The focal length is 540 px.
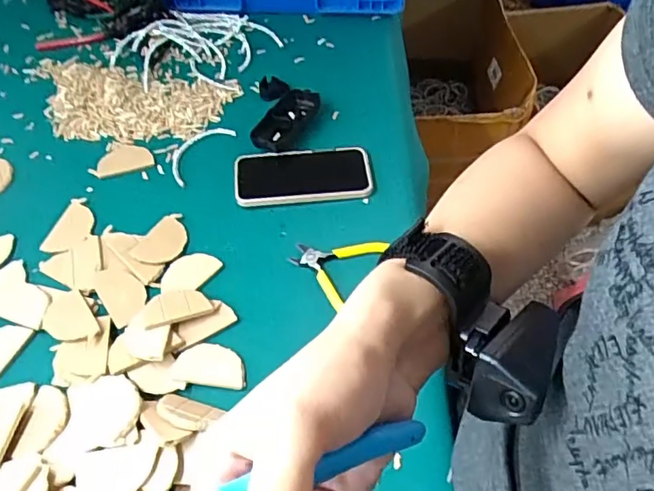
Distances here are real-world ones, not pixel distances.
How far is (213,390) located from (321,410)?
0.362m

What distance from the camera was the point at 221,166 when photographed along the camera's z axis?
674mm

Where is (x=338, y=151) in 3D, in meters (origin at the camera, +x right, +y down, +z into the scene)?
(0.014, -0.117, 0.681)

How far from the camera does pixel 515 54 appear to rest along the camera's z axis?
1.272 meters

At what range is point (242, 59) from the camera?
0.783 metres

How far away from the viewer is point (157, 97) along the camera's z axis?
74.7 centimetres

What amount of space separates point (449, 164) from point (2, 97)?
2.705 ft

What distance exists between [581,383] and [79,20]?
0.904 metres

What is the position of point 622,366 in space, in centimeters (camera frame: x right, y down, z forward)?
(10.6, 4.3, 19.4)

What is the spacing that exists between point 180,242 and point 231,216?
71 mm

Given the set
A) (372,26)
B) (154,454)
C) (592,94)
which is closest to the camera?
(592,94)

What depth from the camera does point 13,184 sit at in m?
0.668

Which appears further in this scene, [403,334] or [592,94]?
[592,94]

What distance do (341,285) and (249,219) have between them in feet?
0.474

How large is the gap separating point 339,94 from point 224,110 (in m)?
0.194

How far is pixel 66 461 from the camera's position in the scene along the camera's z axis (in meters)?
0.463

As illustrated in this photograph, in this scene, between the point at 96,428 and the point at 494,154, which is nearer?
the point at 494,154

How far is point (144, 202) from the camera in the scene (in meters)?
0.645

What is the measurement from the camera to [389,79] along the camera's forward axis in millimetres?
881

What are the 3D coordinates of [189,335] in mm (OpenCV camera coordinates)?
(-137, 90, 540)

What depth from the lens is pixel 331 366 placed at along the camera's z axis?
192 mm

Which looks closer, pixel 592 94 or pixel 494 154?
pixel 592 94

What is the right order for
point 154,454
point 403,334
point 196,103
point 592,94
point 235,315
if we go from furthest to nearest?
point 196,103, point 235,315, point 154,454, point 592,94, point 403,334
